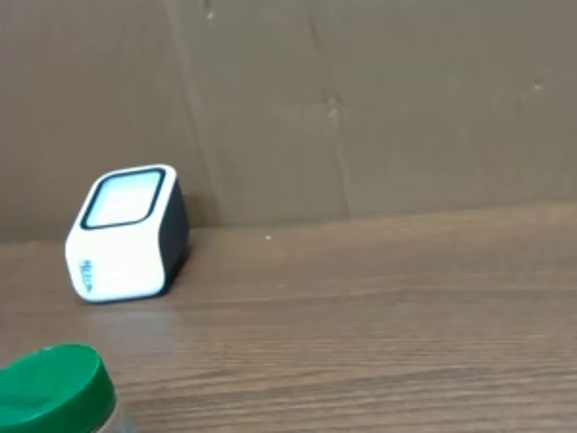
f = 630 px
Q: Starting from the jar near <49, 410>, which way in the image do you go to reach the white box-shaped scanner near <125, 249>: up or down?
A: up
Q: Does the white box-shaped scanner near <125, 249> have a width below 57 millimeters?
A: no
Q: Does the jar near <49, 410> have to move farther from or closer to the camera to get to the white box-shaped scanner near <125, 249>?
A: farther
